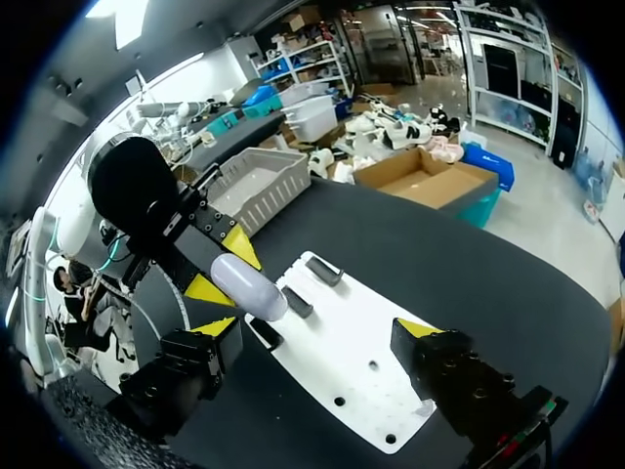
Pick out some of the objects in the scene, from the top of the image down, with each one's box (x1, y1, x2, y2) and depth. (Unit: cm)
1. brown cardboard box: [297, 70, 316, 82], 277.9 cm
2. white plastic bin: [279, 83, 329, 107], 219.8 cm
3. brown cardboard box: [360, 83, 396, 96], 211.1 cm
4. teal plastic bin: [243, 95, 282, 118], 175.0 cm
5. white plastic bin: [282, 95, 334, 121], 141.7 cm
6. white plastic bin: [286, 106, 338, 142], 149.4 cm
7. white shoe: [346, 115, 375, 133], 112.0 cm
8. white shoe: [385, 121, 432, 149], 69.1 cm
9. gray plastic crate: [207, 148, 311, 236], 60.5 cm
10. brown cardboard box: [354, 149, 498, 214], 75.7 cm
11. teal plastic bin: [457, 188, 501, 229], 84.5 cm
12. white board with holes: [270, 252, 436, 454], 22.9 cm

